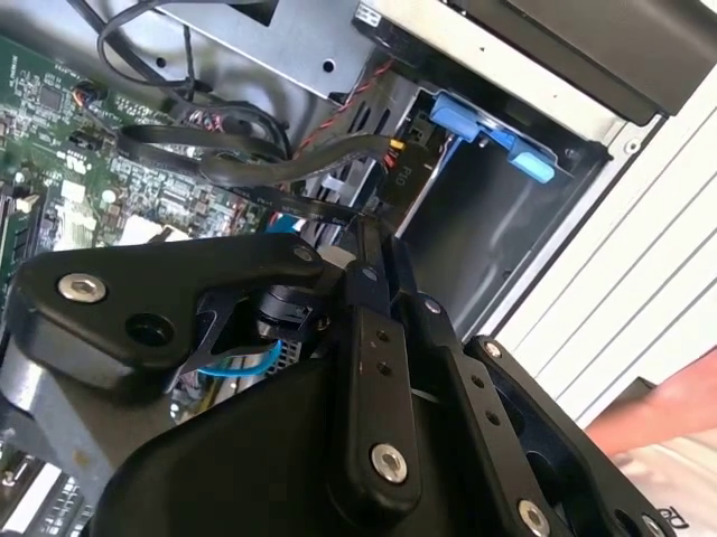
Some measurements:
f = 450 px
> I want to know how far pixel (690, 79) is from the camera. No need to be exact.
13cm
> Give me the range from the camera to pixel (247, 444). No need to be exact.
7cm
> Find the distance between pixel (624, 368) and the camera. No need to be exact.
42cm
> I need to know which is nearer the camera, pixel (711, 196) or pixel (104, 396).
pixel (104, 396)
